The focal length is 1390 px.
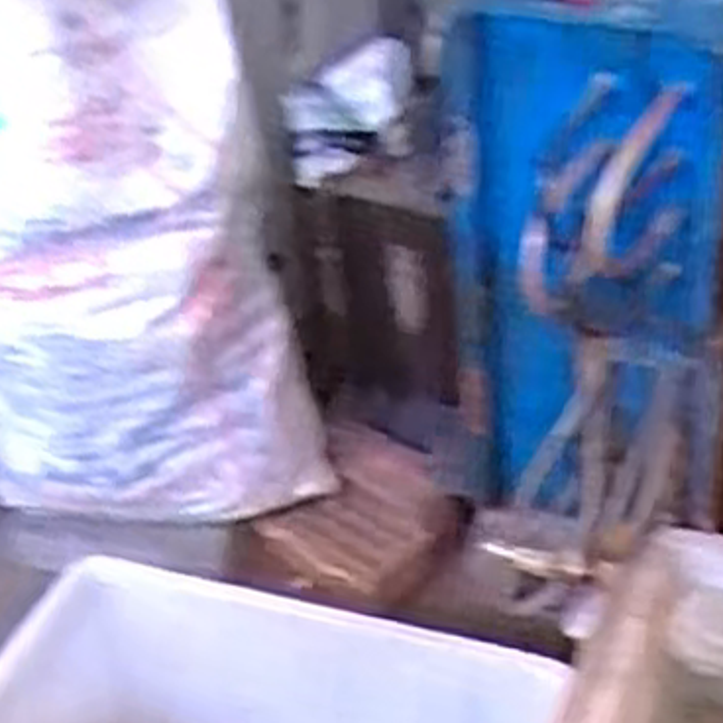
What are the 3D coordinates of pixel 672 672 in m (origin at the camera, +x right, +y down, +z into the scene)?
(0.310, 0.310, 1.366)

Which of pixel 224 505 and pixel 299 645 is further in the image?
pixel 224 505

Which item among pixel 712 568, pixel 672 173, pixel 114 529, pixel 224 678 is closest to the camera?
pixel 672 173

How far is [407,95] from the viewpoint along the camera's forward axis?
1570 millimetres

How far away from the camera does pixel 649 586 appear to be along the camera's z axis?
138.0 cm

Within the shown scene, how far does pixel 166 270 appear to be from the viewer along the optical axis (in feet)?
4.45

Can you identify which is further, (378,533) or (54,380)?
(378,533)

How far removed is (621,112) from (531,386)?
1.211ft

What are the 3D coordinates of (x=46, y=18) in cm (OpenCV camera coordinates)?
(-27.3, -29.7, 123.3)

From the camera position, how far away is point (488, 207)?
4.708ft

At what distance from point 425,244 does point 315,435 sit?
0.28 m

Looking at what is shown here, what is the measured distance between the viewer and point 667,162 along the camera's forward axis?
3.814 feet

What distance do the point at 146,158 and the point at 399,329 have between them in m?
0.45

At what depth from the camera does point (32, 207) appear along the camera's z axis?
1.35m

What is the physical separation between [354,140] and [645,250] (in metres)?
0.53

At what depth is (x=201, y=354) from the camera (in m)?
1.47

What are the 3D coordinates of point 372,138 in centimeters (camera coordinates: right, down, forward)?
(1.3, -25.5, 160.5)

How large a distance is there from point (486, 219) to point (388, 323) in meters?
0.30

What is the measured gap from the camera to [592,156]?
3.814ft

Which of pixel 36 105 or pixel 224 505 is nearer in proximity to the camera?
pixel 36 105

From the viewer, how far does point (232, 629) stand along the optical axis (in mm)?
1476

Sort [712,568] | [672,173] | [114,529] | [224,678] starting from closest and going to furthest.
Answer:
1. [672,173]
2. [712,568]
3. [224,678]
4. [114,529]

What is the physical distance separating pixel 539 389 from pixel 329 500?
1.113 ft
